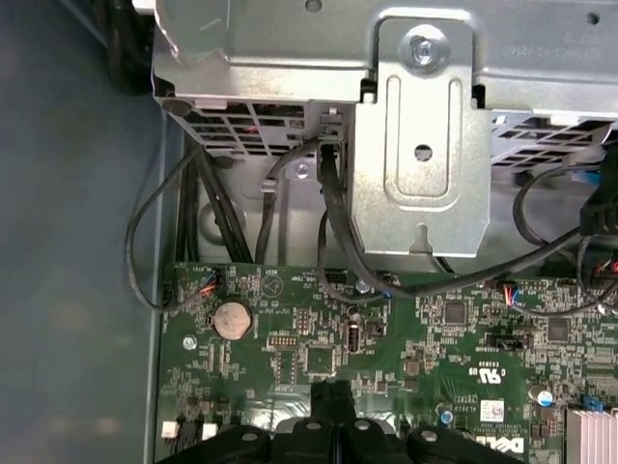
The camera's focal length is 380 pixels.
Tell me the distance from the camera to the grey metal drive cage at (415, 193). Give it in millimetres.
Answer:
132 millimetres
checking depth order, the spot at pixel (173, 347) or the spot at pixel (82, 209) nearer the camera?
Answer:
the spot at pixel (82, 209)
The spot at pixel (359, 24) is how far from the camera (millimetres)?
Answer:
135 millimetres
Do you think the spot at pixel (489, 362) or the spot at pixel (270, 43) is closer to the camera?
Answer:
the spot at pixel (270, 43)
Distance of the spot at pixel (183, 106) from the lens (millimetres)?
Answer:
144 millimetres
